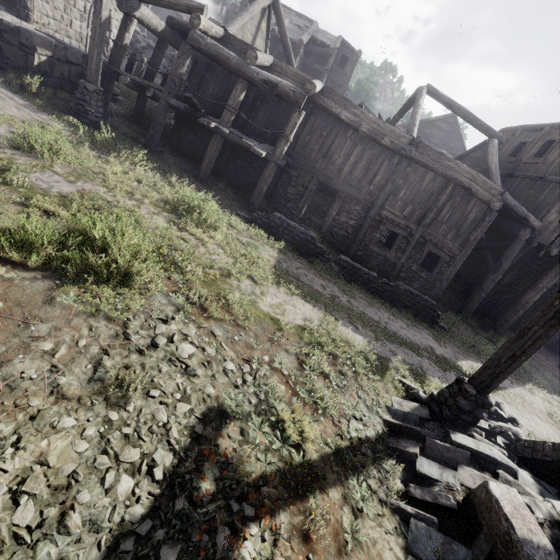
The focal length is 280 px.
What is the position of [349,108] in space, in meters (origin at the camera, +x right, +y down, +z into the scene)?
(2.95, -7.25, 11.87)

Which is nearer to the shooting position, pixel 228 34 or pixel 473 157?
pixel 228 34

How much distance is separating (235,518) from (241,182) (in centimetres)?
1281

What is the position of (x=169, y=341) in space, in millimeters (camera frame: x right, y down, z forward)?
(-1675, 934, 4238)

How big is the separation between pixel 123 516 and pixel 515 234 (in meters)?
17.1

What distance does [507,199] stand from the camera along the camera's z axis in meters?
12.3

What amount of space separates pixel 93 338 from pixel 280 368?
292 centimetres

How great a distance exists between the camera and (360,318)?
814cm

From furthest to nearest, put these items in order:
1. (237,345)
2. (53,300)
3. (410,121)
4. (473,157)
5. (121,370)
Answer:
1. (473,157)
2. (410,121)
3. (237,345)
4. (53,300)
5. (121,370)

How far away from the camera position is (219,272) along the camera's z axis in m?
6.40

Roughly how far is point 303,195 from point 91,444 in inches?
485

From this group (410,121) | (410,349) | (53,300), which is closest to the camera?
(53,300)

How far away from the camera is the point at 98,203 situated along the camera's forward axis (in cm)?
606

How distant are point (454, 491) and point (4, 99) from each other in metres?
13.4

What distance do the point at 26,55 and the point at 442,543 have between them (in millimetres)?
16891

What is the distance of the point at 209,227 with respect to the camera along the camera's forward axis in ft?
25.3

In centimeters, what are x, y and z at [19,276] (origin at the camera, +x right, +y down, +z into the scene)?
(-351, -4, 378)

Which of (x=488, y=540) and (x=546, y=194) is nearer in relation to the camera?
(x=488, y=540)

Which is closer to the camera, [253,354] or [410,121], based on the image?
[253,354]

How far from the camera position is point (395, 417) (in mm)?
5500

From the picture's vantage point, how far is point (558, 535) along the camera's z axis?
143 inches

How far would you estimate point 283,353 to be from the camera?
17.7 feet

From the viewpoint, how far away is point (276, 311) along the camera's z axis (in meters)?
6.32
